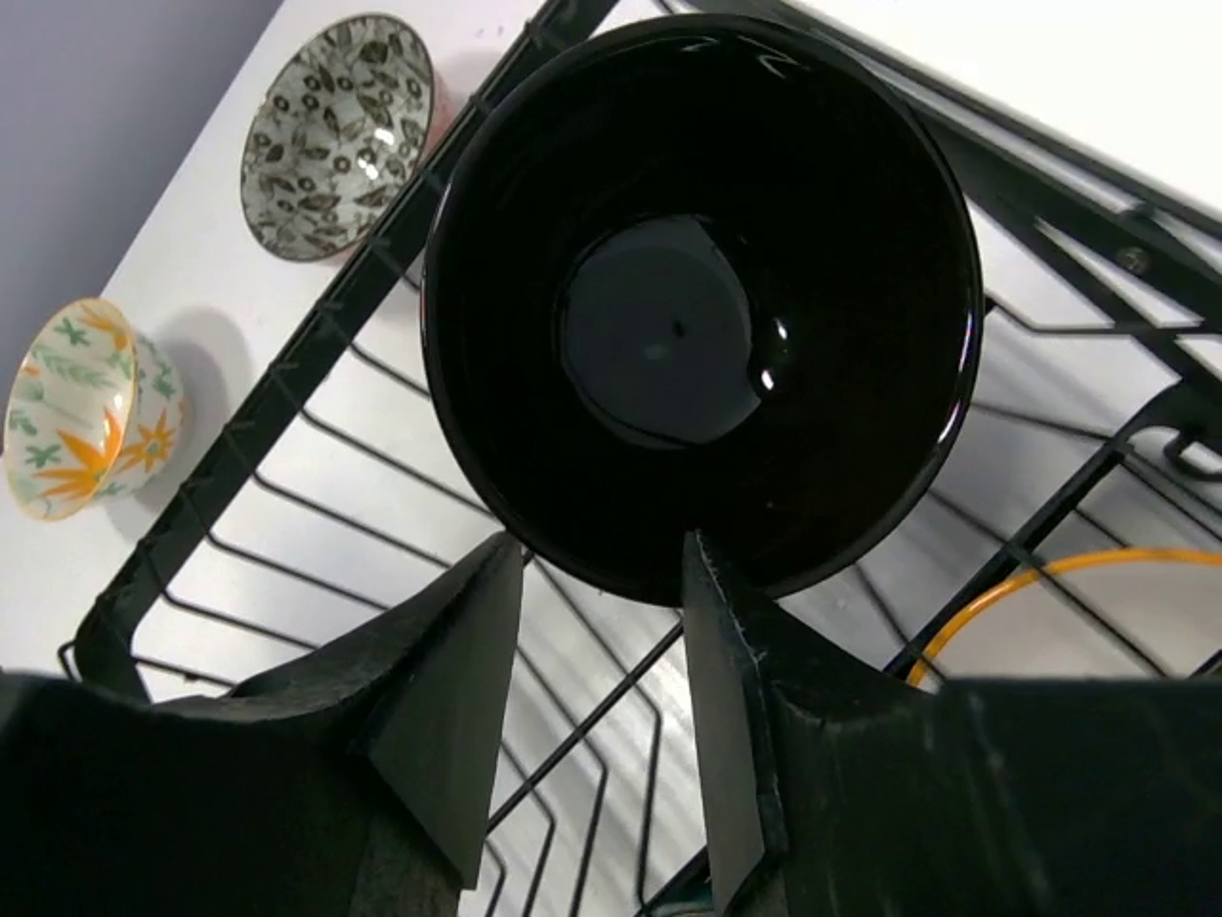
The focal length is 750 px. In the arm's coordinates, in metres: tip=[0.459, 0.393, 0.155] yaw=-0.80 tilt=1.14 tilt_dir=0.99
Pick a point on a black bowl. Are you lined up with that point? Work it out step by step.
Black bowl: pixel (701, 268)
Where the gripper would land if lowered vertically: (599, 547)
Error right in the image ≈ 0.015 m
Error up in the image ≈ 0.066 m
Image right, in the arm's axes = (cos(yaw), sin(yaw)) = (cos(-0.80), sin(-0.80)) = (0.697, -0.717)
Image up, in the arm's axes = (-sin(yaw), cos(yaw)) = (0.717, 0.697)
Move = error right × image right + error up × image up = 0.015 × (0.697, -0.717) + 0.066 × (0.717, 0.697) = (0.058, 0.035) m
Target = tip + move = (0.459, 0.393) + (0.058, 0.035) = (0.517, 0.428) m
Length of the move = √(0.058² + 0.035²) = 0.068 m
Lined up (within 0.02 m)? 0.068 ≥ 0.02, so no
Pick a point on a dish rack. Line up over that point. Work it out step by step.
Dish rack: pixel (1114, 239)
Where the gripper would land if lowered vertically: (599, 547)
Error right in the image ≈ 0.095 m
Error up in the image ≈ 0.051 m
Image right, in the arm's axes = (cos(yaw), sin(yaw)) = (cos(-0.80), sin(-0.80)) = (0.697, -0.717)
Image up, in the arm's axes = (-sin(yaw), cos(yaw)) = (0.717, 0.697)
Move = error right × image right + error up × image up = 0.095 × (0.697, -0.717) + 0.051 × (0.717, 0.697) = (0.103, -0.033) m
Target = tip + move = (0.459, 0.393) + (0.103, -0.033) = (0.562, 0.360) m
Length of the move = √(0.103² + (-0.033)²) = 0.108 m
Lined up before the move (within 0.02 m)? 0.108 ≥ 0.02, so no
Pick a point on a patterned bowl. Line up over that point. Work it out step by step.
Patterned bowl: pixel (96, 411)
Where the gripper would land if lowered vertically: (599, 547)
Error right in the image ≈ -0.406 m
Error up in the image ≈ 0.107 m
Image right, in the arm's axes = (cos(yaw), sin(yaw)) = (cos(-0.80), sin(-0.80)) = (0.697, -0.717)
Image up, in the arm's axes = (-sin(yaw), cos(yaw)) = (0.717, 0.697)
Move = error right × image right + error up × image up = -0.406 × (0.697, -0.717) + 0.107 × (0.717, 0.697) = (-0.206, 0.366) m
Target = tip + move = (0.459, 0.393) + (-0.206, 0.366) = (0.253, 0.759) m
Length of the move = √((-0.206)² + 0.366²) = 0.420 m
Lined up before the move (within 0.02 m)? 0.420 ≥ 0.02, so no
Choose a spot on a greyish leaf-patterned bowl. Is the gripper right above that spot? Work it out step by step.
Greyish leaf-patterned bowl: pixel (354, 109)
Where the gripper would land if lowered vertically: (599, 547)
Error right in the image ≈ -0.196 m
Error up in the image ≈ 0.235 m
Image right, in the arm's axes = (cos(yaw), sin(yaw)) = (cos(-0.80), sin(-0.80)) = (0.697, -0.717)
Image up, in the arm's axes = (-sin(yaw), cos(yaw)) = (0.717, 0.697)
Move = error right × image right + error up × image up = -0.196 × (0.697, -0.717) + 0.235 × (0.717, 0.697) = (0.032, 0.304) m
Target = tip + move = (0.459, 0.393) + (0.032, 0.304) = (0.491, 0.697) m
Length of the move = √(0.032² + 0.304²) = 0.306 m
Lined up (within 0.02 m)? 0.306 ≥ 0.02, so no
